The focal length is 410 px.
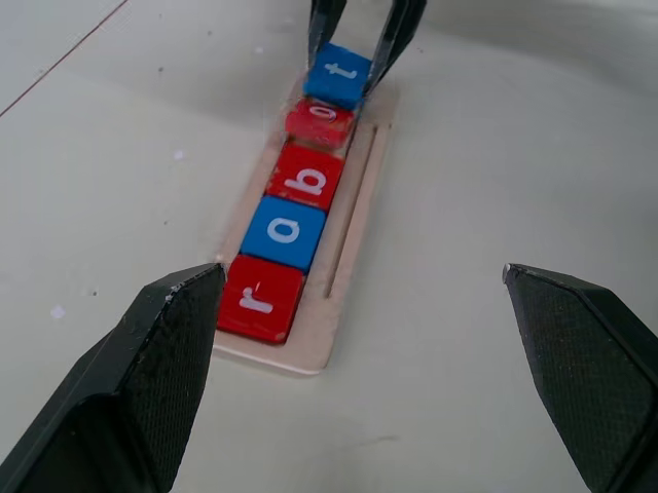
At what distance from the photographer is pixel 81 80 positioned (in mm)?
228

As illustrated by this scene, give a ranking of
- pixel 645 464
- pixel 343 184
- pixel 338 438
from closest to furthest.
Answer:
pixel 645 464, pixel 338 438, pixel 343 184

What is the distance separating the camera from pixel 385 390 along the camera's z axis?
0.532 ft

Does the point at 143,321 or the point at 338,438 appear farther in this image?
the point at 338,438

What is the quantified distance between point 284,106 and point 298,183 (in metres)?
0.060

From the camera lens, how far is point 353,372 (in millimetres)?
165

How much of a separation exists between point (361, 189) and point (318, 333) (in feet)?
0.248

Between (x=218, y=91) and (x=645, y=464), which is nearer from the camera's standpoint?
(x=645, y=464)

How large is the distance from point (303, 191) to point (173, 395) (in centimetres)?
13.6

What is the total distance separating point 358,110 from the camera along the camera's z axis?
220 millimetres

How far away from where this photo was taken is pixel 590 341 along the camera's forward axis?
70 mm

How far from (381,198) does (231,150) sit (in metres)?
0.085

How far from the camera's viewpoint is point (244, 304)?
0.545 ft

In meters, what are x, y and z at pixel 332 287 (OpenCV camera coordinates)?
(0.002, 0.017, 0.178)

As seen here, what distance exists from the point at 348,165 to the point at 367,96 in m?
0.046

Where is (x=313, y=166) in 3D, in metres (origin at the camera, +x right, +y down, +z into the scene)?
(-0.007, -0.040, 0.202)

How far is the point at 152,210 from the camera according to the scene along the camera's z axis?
0.197 metres

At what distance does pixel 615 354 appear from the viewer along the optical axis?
6.5 centimetres

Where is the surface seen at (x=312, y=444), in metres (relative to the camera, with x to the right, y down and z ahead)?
(-0.006, 0.073, 0.150)

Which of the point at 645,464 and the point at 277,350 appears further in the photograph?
the point at 277,350

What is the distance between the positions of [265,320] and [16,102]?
0.186 m

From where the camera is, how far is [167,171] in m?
0.209

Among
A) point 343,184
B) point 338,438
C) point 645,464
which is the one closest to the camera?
point 645,464
